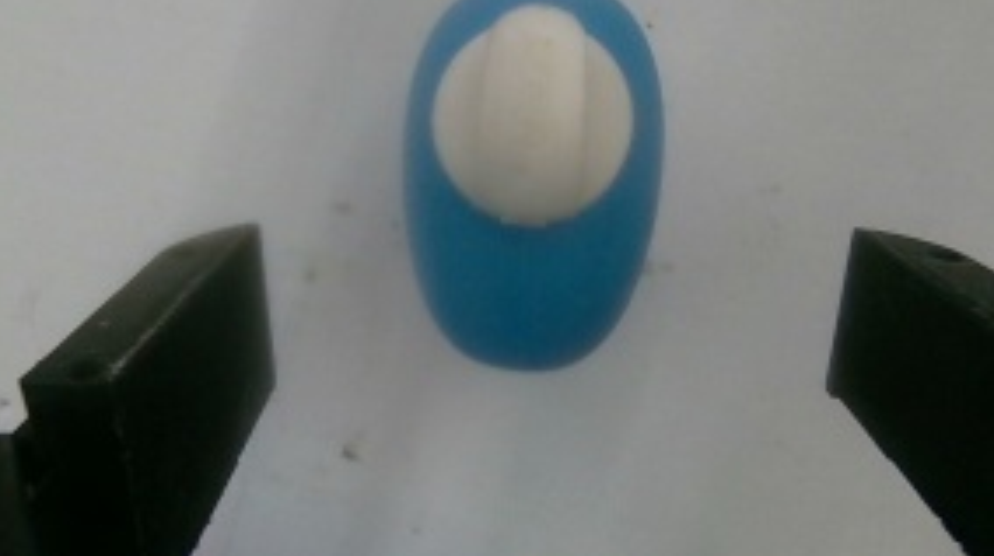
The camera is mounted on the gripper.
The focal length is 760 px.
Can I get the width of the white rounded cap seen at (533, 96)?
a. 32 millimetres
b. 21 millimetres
a.
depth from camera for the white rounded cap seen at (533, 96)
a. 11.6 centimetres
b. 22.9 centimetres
a.
